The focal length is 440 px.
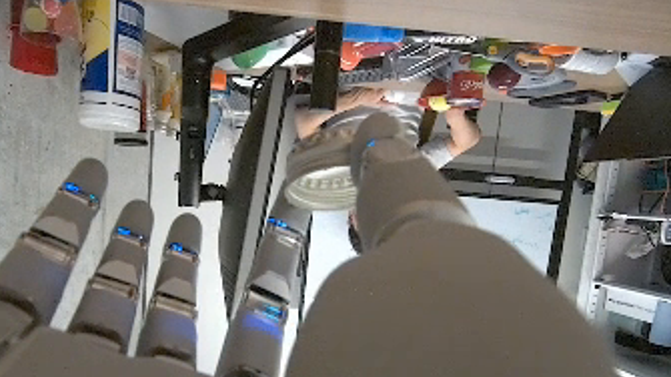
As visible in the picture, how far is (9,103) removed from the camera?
0.75m

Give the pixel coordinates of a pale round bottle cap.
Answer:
(327, 187)

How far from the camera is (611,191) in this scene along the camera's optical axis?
246.4 centimetres

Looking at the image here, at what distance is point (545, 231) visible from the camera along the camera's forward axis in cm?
241.6

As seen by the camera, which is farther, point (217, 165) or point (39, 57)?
point (217, 165)

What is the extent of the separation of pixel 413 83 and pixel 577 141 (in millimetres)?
1632

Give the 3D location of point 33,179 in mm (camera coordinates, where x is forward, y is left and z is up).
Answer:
(852, 638, 22)

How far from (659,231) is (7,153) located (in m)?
2.51

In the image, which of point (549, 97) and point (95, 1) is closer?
point (95, 1)

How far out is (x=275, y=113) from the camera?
66.3 centimetres

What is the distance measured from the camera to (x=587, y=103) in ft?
4.40

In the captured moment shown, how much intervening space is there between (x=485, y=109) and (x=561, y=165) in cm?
46.1

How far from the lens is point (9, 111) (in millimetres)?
751

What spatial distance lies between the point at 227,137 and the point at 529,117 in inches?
59.54

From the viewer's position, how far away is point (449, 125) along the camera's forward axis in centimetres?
171.7

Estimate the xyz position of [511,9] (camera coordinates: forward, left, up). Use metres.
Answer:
(0.491, -0.161, 0.153)

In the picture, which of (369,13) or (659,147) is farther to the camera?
(659,147)

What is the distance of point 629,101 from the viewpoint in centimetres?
101.1
